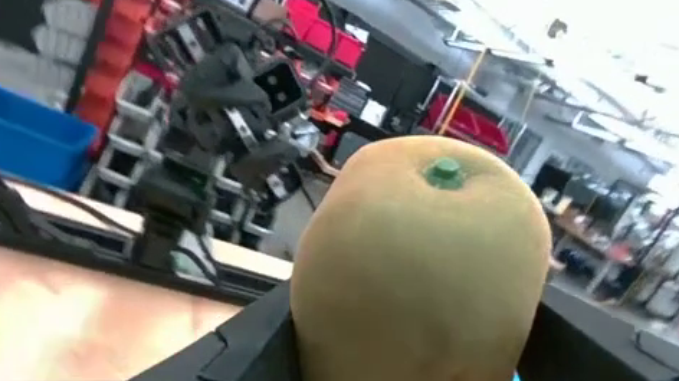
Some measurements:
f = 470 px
How much distance separates the camera from the spot at pixel 627,220? A rough figure will do. Answer: about 496 centimetres
How far away does the spot at pixel 268,84 sit from the point where this was shot? A rough figure will do. Answer: about 46 centimetres
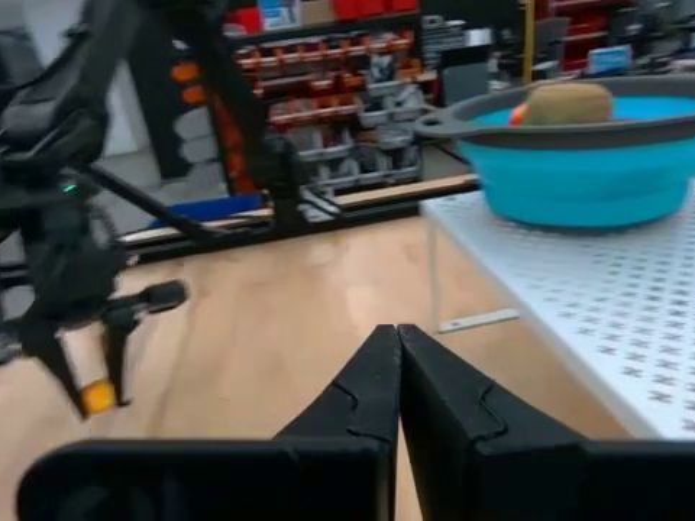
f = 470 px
How much distance separates the camera from the spot at pixel 10,434? A rough figure will do. Answer: about 42 centimetres
How far away does the spot at pixel 19,442 sit from the point where this was shot? A rough figure will do. Answer: about 41 centimetres
